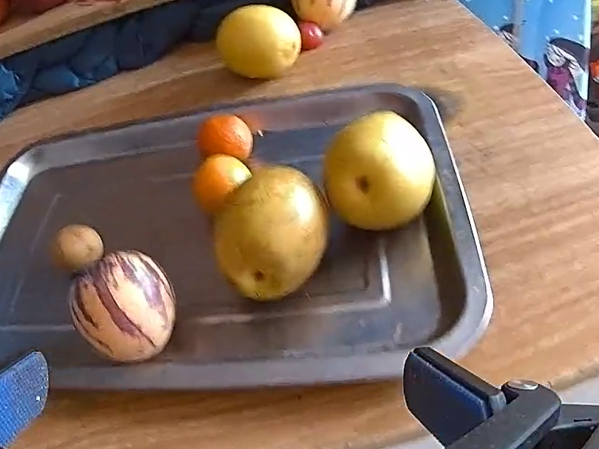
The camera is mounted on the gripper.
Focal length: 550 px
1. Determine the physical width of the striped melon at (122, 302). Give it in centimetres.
4.5 centimetres.
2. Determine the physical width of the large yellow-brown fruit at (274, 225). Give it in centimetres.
5.5 centimetres.
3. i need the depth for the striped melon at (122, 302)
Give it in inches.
8.9 inches.
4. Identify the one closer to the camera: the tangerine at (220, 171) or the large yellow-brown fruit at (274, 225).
The large yellow-brown fruit.
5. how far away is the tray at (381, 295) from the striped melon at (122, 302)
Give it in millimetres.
116 millimetres.
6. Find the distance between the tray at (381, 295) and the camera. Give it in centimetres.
24.6 centimetres.
